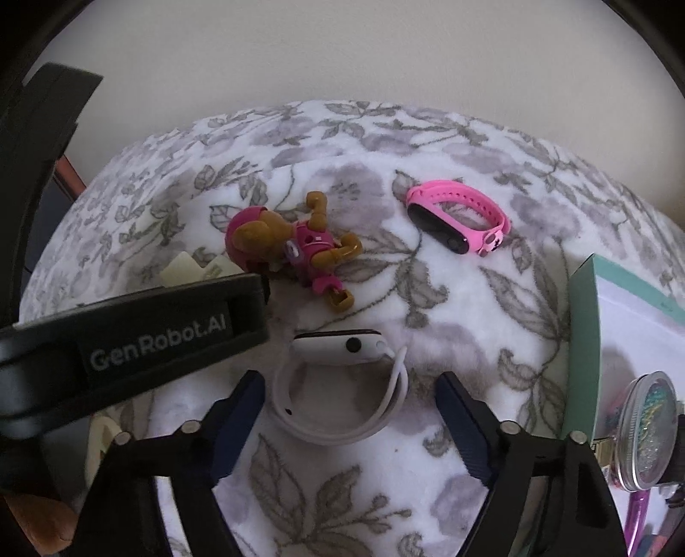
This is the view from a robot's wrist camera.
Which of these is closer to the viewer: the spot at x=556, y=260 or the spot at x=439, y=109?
The spot at x=556, y=260
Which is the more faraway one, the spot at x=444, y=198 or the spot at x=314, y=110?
The spot at x=314, y=110
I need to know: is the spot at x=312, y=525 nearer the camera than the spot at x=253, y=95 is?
Yes
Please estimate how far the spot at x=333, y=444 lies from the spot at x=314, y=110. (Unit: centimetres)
Approx. 33.4 cm
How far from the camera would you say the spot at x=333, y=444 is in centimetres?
Approx. 9.8 cm
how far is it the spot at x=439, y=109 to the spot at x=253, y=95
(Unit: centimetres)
Approx. 27.4 cm
